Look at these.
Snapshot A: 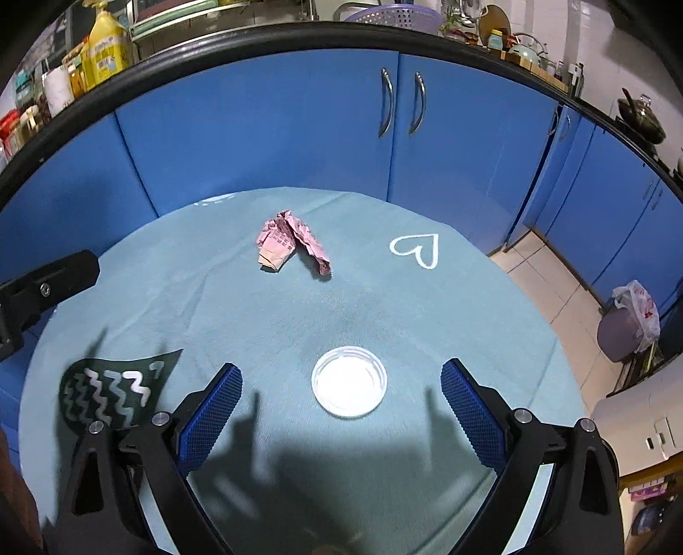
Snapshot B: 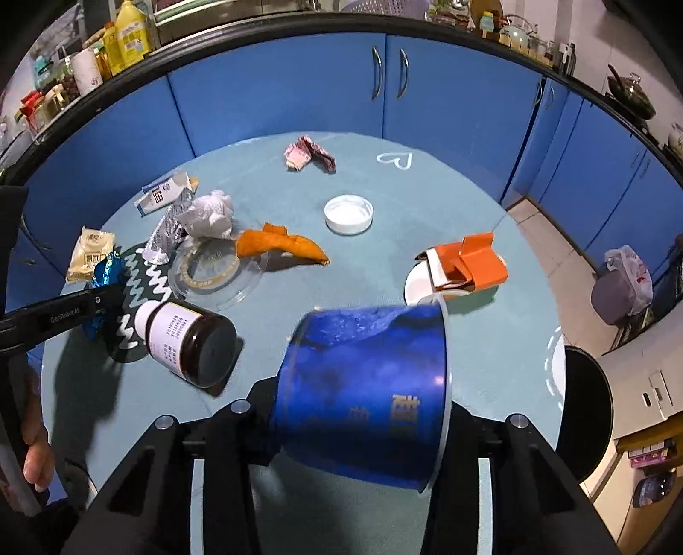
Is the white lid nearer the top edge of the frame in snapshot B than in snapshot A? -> yes
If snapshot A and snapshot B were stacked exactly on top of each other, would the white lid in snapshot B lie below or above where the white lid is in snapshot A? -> above
